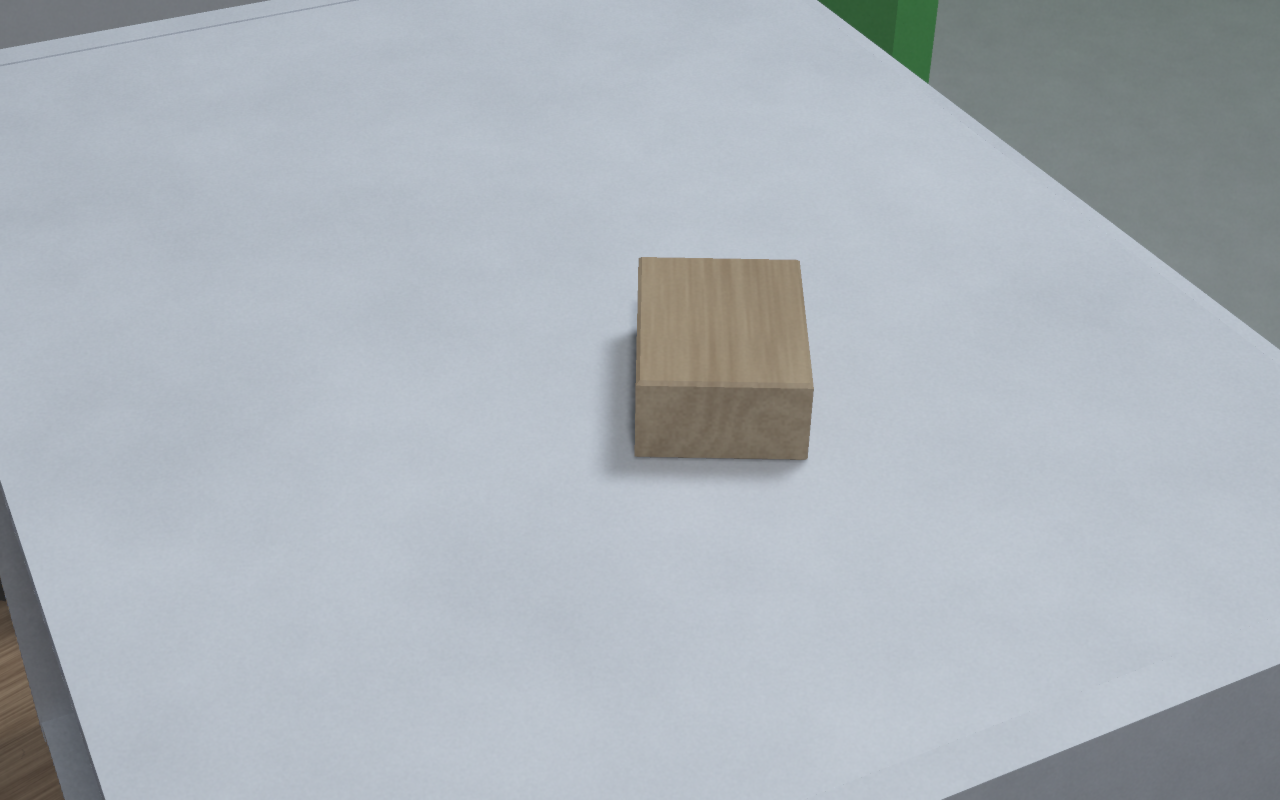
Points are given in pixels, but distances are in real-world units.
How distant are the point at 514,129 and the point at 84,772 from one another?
281 millimetres

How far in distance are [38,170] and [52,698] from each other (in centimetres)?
23.8

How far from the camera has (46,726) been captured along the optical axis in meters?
0.612

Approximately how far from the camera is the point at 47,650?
0.597 m

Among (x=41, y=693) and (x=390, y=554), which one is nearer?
(x=390, y=554)

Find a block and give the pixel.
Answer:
(722,359)

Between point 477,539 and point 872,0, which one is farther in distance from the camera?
point 872,0

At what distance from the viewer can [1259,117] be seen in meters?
2.565

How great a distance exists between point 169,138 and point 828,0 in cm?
129.2

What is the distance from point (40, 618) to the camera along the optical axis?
58.9 cm

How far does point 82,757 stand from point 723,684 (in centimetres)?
36.5

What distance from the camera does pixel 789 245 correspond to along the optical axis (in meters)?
0.416

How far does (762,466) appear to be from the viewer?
35.1 cm

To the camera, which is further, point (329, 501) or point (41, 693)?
point (41, 693)

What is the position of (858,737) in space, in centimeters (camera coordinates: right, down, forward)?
(3.6, 5.5, 29.5)

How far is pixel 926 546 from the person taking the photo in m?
0.333

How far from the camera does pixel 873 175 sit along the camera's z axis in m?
0.442

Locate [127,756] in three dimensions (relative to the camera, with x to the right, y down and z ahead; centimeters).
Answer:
(-8.2, 5.7, 29.0)
